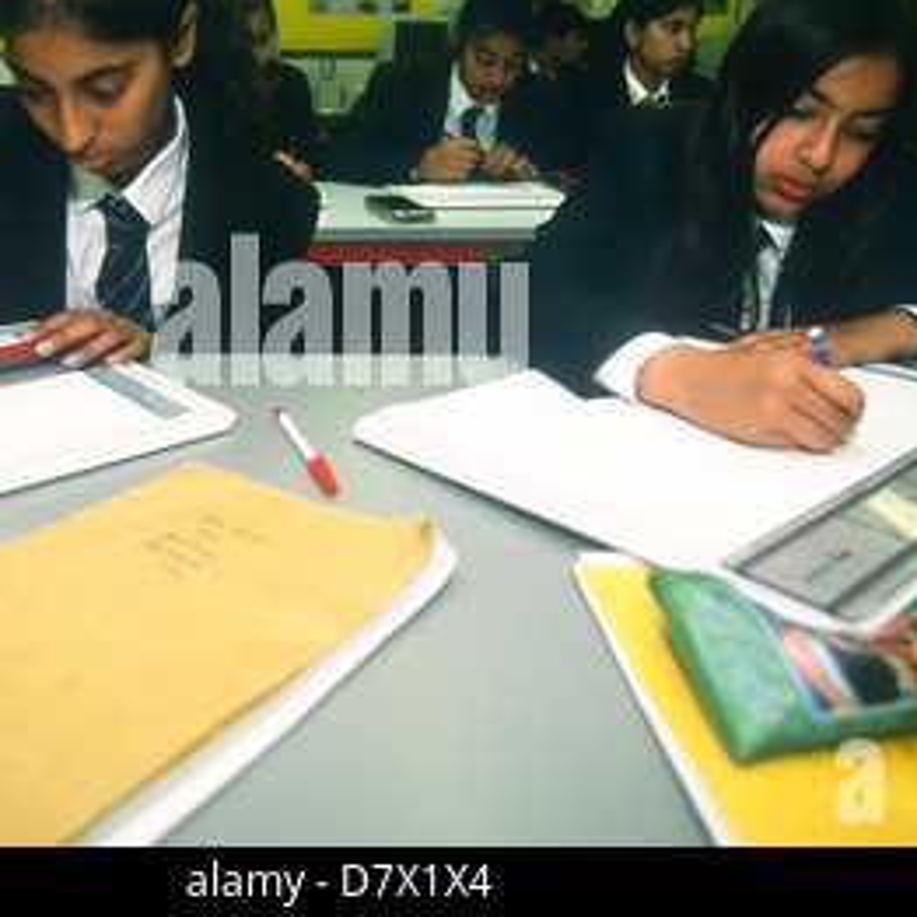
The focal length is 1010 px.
Q: Not the pixel distance, the real one: how far is the striped school tie @ x=124, y=264 from the ruler on desk @ x=915, y=512?
A: Approximately 673 mm.
Q: Not the pixel distance, the real one: how far is the surface at x=421, y=670 from the surface at x=866, y=740?
A: Approximately 164 mm.
Q: Not the pixel distance, the real one: how far is the surface at x=383, y=761 from the surface at x=456, y=666?
A: Approximately 60 mm.
Q: Is the ruler on desk @ x=915, y=512 nearer the camera than the striped school tie @ x=124, y=264, or is it the reverse?
A: That's the ruler on desk.
Q: What's the distance to the surface at x=421, y=670 from the camera position?
A: Somewhere near 414 mm.
Q: Depth reading at the surface at x=866, y=740?
A: Depth: 363 mm.
Q: How far off is the surface at x=383, y=761 from whoever took this picture?
A: Somewhere near 370 mm.
